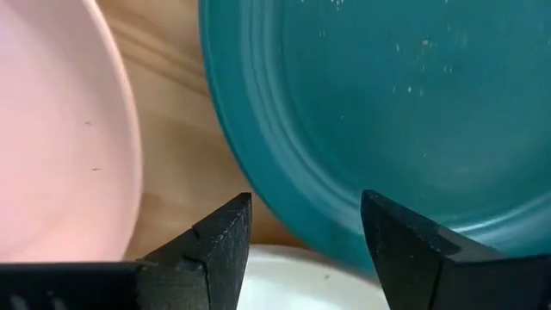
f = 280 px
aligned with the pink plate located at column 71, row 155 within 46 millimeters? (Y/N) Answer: N.
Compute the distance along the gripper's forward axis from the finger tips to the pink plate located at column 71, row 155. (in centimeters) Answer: Around 0.7 centimeters to go.
